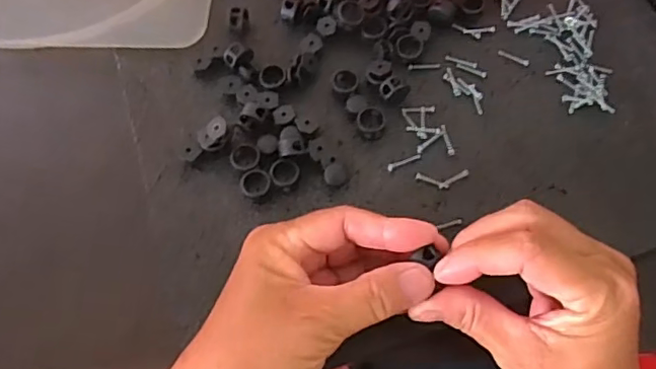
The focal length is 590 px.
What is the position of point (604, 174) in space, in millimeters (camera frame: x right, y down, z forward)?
(160, -6, 333)

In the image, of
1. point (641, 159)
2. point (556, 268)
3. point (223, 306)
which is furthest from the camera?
point (641, 159)

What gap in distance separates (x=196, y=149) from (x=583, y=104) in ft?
0.758

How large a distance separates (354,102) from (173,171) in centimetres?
11.4

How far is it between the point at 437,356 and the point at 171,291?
0.626 feet

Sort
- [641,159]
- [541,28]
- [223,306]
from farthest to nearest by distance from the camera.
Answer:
[541,28]
[641,159]
[223,306]

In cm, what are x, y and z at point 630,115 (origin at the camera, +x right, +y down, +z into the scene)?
(18.0, -4.1, 34.3)

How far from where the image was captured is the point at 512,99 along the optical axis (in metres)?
0.354

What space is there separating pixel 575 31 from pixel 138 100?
0.278m

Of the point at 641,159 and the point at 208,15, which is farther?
the point at 208,15

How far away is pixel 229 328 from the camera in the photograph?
10.00 inches

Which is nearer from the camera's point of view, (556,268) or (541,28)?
(556,268)

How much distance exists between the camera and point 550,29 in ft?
1.208

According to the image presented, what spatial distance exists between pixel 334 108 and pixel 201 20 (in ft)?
0.362

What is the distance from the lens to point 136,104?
370 mm

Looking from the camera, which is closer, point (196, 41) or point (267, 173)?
point (267, 173)

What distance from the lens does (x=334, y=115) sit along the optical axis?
14.04 inches

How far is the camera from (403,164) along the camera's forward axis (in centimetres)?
34.2

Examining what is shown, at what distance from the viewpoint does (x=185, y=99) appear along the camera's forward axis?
0.372 meters

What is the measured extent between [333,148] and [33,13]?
25.4cm

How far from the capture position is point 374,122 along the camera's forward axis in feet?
1.145

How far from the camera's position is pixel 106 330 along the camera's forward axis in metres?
0.335

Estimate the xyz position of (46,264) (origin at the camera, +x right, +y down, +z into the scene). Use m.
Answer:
(-0.164, 0.046, 0.354)
